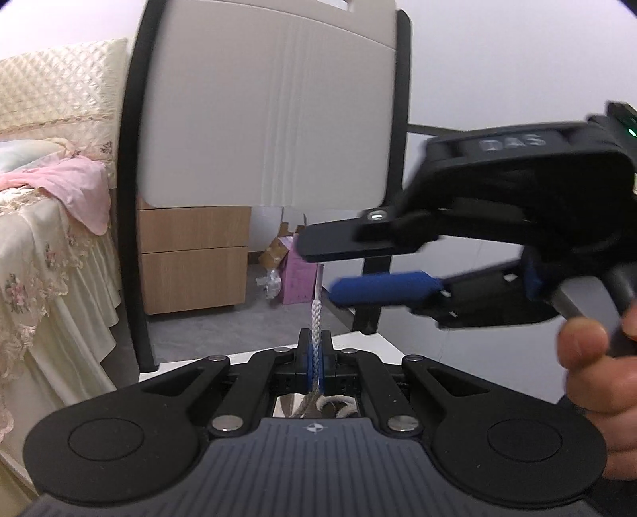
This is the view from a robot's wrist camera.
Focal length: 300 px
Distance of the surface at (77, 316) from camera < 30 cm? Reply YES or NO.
NO
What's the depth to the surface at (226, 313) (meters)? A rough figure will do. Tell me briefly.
The surface at (226, 313) sits 1.12 m from the camera.
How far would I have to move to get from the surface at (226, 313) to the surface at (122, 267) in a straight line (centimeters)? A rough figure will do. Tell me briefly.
The real-world distance between the surface at (226, 313) and the surface at (122, 267) is approximately 90 cm.
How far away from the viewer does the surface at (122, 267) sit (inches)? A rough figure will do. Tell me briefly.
In this image, the depth of the surface at (122, 267) is roughly 10 in.
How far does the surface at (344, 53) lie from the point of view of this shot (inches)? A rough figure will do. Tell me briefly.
The depth of the surface at (344, 53) is 12 in.
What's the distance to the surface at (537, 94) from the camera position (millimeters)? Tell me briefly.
The camera sees the surface at (537, 94) at a depth of 420 mm.
